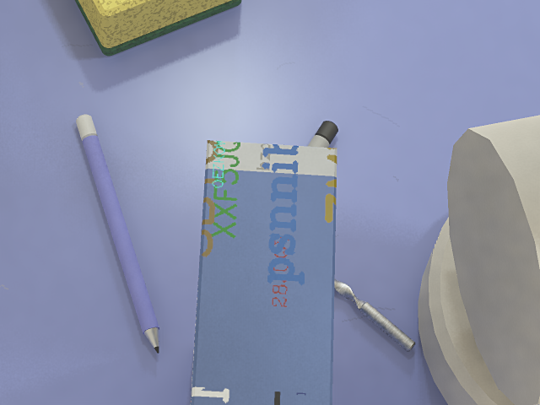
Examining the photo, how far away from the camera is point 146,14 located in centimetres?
65.5

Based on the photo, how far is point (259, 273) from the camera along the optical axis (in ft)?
1.422

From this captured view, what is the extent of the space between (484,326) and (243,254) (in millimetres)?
161

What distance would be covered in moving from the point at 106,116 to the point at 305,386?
0.268m

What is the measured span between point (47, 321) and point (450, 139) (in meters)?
0.193

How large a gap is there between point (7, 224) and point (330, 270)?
0.237 meters

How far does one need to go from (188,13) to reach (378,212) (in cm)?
12.3

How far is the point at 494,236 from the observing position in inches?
21.00

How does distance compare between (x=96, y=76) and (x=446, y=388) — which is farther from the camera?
(x=96, y=76)

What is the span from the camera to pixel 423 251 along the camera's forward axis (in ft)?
2.108

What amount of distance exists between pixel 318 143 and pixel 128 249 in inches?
3.73

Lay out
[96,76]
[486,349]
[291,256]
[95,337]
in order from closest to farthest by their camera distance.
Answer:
[291,256] → [486,349] → [95,337] → [96,76]

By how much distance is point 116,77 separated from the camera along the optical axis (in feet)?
2.192

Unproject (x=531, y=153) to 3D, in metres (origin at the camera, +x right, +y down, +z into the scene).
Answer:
(0.089, -0.016, 0.511)

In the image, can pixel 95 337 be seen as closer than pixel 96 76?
Yes

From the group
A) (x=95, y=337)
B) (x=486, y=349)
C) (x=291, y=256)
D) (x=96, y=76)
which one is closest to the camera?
(x=291, y=256)

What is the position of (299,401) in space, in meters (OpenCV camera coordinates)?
(0.008, 0.055, 0.418)

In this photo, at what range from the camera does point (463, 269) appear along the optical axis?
1.904ft

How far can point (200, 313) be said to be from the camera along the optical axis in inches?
16.82

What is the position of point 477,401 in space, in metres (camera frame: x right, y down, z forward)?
(0.080, 0.077, 0.583)

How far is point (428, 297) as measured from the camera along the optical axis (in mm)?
602

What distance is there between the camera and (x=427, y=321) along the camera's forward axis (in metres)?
0.605
